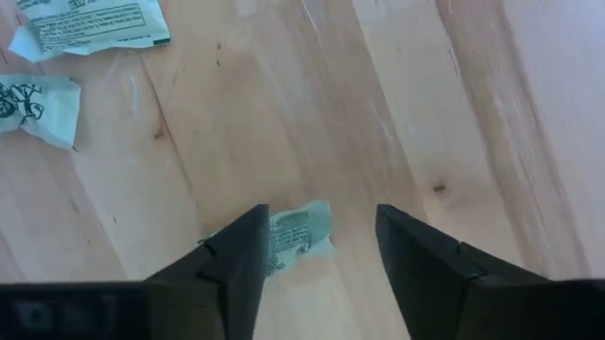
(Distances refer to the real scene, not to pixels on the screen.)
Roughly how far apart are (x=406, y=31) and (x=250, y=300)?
111mm

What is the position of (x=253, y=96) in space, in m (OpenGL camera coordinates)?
(-0.019, 0.029, -0.126)

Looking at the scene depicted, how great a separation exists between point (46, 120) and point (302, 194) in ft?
0.349

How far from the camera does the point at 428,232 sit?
3.28 inches

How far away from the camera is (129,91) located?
12.7 centimetres

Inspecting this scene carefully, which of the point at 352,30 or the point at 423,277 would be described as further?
the point at 352,30

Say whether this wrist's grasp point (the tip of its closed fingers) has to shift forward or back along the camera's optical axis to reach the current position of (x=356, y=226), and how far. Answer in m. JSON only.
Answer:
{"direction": "forward", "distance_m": 0.022}

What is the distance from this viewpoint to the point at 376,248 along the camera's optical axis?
0.433 feet

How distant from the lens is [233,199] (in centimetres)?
13.1

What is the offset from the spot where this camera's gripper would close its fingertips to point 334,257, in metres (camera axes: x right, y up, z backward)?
(0.004, -0.020, -0.024)

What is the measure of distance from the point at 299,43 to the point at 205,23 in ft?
0.125

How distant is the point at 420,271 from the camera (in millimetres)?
79

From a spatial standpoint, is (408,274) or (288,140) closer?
(408,274)

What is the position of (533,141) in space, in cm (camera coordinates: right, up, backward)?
(9.4, 1.1, -12.4)

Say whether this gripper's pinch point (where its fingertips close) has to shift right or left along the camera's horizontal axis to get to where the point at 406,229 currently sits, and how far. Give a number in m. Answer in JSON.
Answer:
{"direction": "right", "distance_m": 0.019}

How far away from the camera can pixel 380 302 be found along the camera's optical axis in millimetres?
135

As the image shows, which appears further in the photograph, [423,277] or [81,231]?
[81,231]

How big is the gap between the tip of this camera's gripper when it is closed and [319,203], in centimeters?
2.1

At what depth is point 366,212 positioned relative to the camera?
13.0 centimetres

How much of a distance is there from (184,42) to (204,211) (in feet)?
0.229

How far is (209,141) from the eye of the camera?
5.05 inches

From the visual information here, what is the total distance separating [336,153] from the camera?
12.7 centimetres

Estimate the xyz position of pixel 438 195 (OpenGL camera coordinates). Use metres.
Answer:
(0.057, -0.012, -0.128)

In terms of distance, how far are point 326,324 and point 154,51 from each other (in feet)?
0.450

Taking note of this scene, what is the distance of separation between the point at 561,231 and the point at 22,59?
236 millimetres
